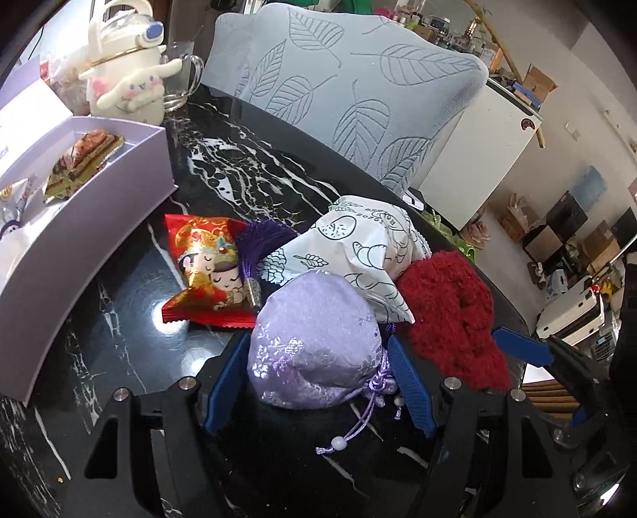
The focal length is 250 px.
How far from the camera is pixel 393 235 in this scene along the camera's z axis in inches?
4.82

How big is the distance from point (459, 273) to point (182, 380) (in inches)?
5.70

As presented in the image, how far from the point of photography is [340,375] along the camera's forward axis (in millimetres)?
94

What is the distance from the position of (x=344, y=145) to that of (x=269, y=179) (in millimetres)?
185

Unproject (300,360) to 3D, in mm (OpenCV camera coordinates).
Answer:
(-6, 34, 88)

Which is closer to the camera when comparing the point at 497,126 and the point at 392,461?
the point at 392,461

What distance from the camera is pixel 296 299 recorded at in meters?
0.10

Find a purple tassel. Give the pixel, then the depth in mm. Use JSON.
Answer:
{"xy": [254, 247], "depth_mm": 134}

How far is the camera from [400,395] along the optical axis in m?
0.12

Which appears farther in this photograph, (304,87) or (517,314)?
(304,87)

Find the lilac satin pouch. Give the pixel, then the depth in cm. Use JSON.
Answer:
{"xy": [314, 339], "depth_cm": 9.1}

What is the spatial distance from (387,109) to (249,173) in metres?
0.23

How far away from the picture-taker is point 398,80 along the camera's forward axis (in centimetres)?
25.6

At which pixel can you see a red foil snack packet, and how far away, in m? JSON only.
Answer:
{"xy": [207, 271], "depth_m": 0.109}

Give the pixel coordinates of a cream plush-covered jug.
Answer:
(127,80)

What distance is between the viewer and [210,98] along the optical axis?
30.0 centimetres

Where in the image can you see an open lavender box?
[91,187]

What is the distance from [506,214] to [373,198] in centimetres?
231.6

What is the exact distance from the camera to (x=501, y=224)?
179.6 centimetres

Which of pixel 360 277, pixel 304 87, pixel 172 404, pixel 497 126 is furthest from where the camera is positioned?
pixel 497 126

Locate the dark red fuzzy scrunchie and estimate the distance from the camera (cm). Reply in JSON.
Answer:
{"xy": [450, 311], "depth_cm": 11.0}

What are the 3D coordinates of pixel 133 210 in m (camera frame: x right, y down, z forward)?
(-0.132, -0.042, 0.135)

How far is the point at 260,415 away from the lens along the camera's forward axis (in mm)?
104
